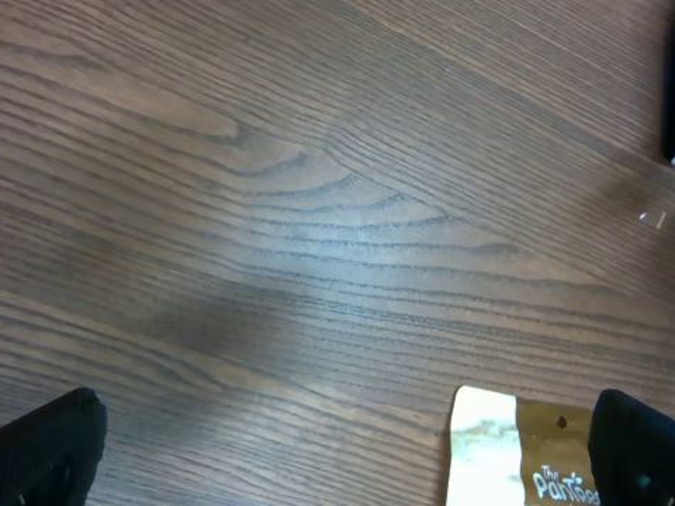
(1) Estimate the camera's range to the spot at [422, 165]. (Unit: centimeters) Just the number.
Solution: 27.9
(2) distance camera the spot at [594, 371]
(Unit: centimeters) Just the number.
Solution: 30.9
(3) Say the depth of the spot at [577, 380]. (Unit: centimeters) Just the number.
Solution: 30.6
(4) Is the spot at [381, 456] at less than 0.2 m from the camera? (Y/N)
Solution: N
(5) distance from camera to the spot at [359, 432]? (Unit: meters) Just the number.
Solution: 0.267
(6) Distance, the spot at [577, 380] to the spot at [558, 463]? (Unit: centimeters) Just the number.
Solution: 5.8
